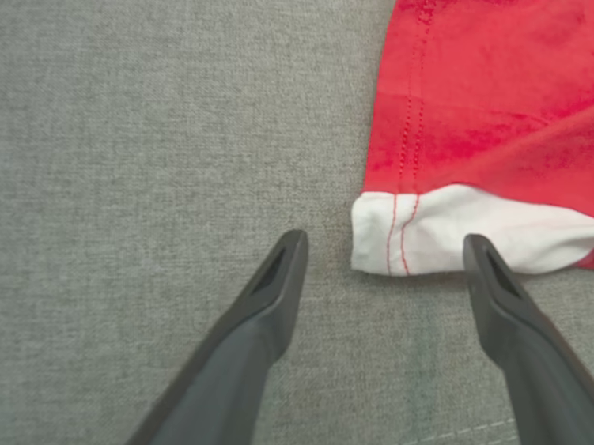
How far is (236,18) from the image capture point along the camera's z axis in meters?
0.149

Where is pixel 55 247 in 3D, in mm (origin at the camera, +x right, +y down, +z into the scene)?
(-63, 7, 115)

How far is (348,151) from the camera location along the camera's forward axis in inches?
5.15

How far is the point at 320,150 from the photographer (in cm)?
13.0

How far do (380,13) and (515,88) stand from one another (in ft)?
0.212

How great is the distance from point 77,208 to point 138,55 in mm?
56

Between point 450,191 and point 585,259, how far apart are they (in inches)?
2.50

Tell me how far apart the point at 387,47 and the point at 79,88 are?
0.102 meters

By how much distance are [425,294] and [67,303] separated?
9.9cm

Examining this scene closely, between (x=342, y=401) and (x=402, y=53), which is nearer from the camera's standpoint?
(x=342, y=401)

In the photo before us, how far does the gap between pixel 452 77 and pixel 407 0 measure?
3.5cm

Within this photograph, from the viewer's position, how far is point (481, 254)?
8.6 cm

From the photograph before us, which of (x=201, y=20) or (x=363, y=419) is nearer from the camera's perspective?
(x=363, y=419)

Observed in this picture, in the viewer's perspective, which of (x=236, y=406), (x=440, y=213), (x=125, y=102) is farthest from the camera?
(x=125, y=102)

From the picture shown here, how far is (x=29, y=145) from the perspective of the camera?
124mm

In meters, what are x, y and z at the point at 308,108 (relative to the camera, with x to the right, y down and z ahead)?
(0.005, -0.039, 0.135)

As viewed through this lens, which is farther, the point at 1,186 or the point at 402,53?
the point at 402,53

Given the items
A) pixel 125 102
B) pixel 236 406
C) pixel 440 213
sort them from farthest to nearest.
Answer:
pixel 125 102, pixel 440 213, pixel 236 406

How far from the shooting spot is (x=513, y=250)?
0.108m

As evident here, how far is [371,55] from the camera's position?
0.148 m

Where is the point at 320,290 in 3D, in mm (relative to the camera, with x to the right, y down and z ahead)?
(7, 20, 116)

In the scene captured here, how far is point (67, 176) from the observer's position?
0.397ft

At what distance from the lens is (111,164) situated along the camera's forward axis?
0.404 feet
